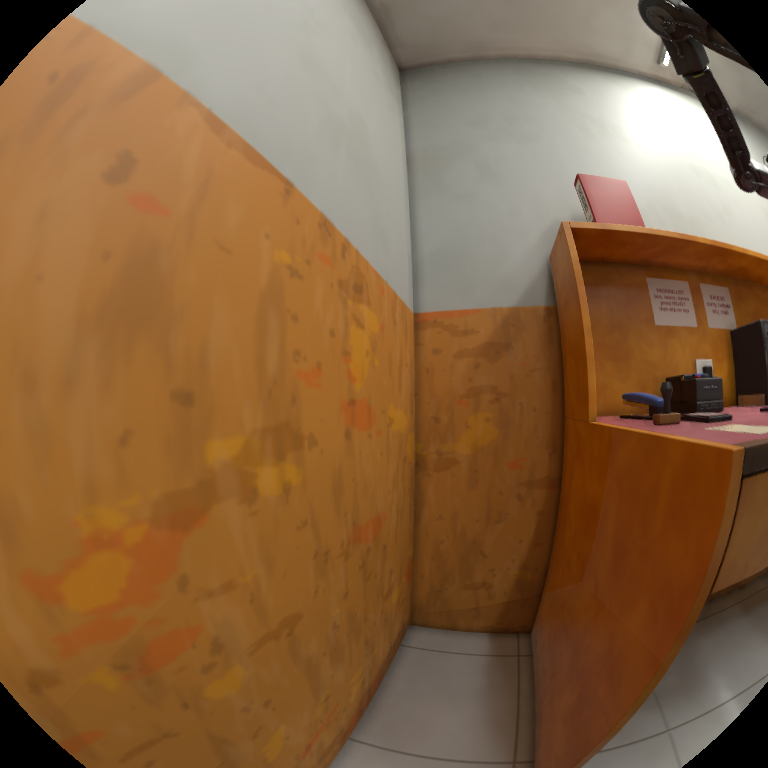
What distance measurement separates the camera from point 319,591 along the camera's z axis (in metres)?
0.325

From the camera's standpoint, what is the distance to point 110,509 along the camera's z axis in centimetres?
11.3

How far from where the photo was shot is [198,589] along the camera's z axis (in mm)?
162

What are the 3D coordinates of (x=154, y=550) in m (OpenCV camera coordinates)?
(-0.161, 0.117, 0.136)

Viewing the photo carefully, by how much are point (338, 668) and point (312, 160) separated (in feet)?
2.696

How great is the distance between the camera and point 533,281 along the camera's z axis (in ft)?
2.427

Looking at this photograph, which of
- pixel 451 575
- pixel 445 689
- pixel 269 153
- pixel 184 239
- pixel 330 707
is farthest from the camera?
pixel 451 575

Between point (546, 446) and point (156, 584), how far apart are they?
83.8 cm

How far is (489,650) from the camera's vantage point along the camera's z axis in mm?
606

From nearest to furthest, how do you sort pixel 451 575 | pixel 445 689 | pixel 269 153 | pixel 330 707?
1. pixel 269 153
2. pixel 330 707
3. pixel 445 689
4. pixel 451 575

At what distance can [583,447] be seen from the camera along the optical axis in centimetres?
52.5

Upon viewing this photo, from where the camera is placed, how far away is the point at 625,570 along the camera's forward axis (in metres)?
0.251

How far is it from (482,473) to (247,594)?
2.251 feet

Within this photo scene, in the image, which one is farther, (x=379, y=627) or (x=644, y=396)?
(x=379, y=627)

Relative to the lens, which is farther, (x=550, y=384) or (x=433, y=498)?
(x=433, y=498)

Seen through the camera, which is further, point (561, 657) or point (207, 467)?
point (561, 657)

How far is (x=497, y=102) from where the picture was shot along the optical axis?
0.781 meters

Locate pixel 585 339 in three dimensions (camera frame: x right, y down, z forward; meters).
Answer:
(0.426, -0.094, 0.513)

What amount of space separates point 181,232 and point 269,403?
0.588ft

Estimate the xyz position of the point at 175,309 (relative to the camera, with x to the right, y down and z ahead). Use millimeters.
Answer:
(-153, -55, 172)

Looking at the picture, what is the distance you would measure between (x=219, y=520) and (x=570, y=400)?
753 mm

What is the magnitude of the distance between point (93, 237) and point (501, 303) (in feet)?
2.814

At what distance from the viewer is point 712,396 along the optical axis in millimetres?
367
